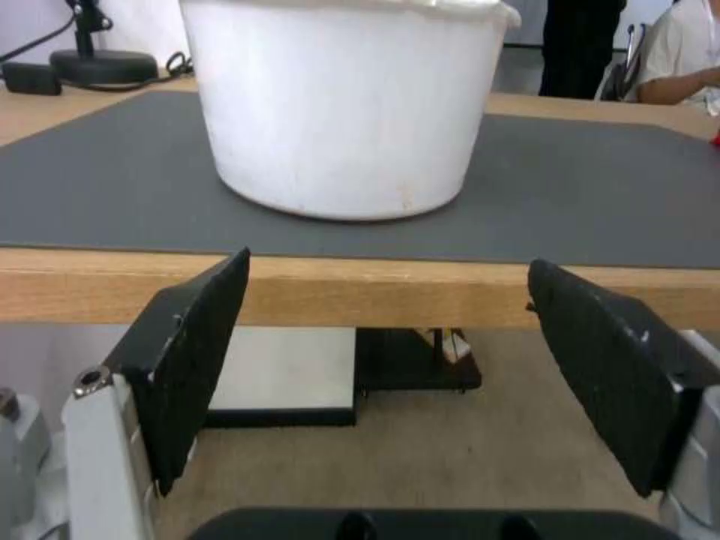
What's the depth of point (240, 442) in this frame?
104 cm
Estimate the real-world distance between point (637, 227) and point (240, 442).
102 cm
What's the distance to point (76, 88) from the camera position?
50 cm
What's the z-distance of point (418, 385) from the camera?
119 cm
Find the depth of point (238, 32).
18 cm
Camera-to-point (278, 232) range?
21 cm
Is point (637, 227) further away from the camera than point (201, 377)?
Yes
